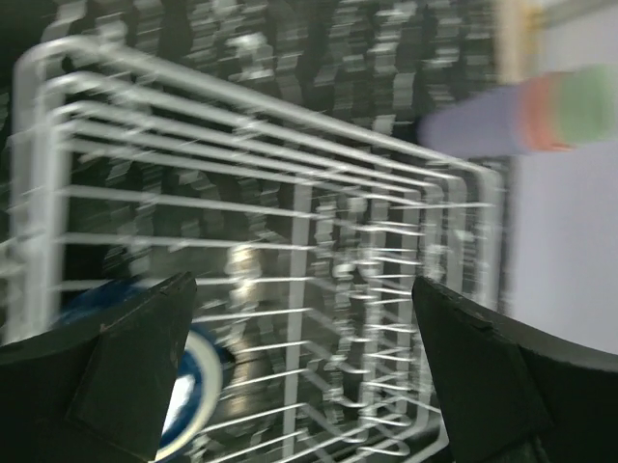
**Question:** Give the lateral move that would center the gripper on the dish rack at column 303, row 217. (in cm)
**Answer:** Left by 0.6 centimeters

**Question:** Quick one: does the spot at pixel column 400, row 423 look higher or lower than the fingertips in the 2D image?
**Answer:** Lower

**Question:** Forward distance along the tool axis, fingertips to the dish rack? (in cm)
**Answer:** 18.1 centimeters

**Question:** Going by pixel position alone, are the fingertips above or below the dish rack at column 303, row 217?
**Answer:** Below

